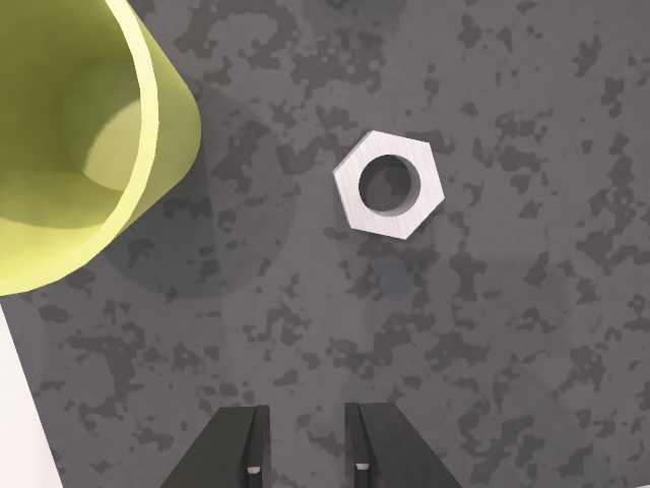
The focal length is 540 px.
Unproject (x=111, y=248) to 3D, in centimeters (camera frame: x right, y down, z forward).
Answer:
(-7.7, 0.2, 19.2)

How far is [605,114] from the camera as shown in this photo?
7.43 inches

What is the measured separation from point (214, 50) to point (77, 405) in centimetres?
14.0

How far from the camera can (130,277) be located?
0.194 meters

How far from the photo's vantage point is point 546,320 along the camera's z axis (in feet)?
0.660

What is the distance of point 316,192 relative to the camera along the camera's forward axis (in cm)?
19.1

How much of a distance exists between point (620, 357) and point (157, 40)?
0.204 metres

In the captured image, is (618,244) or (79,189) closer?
(79,189)

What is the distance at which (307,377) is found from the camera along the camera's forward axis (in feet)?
0.664

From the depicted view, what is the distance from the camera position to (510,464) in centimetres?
21.1

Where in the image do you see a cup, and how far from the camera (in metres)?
(82, 132), 0.181 metres

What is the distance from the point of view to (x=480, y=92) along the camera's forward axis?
186mm

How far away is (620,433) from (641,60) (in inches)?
5.52

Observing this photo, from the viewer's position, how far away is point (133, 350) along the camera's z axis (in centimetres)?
19.9

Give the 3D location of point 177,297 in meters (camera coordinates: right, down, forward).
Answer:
(-0.054, 0.020, 0.196)

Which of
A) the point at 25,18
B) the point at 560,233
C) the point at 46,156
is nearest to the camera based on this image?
the point at 25,18

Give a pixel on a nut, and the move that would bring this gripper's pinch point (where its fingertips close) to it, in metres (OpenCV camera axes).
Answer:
[413,202], offset (0.032, -0.048, 0.089)

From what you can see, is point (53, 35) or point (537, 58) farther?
point (537, 58)

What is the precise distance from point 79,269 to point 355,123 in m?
0.112
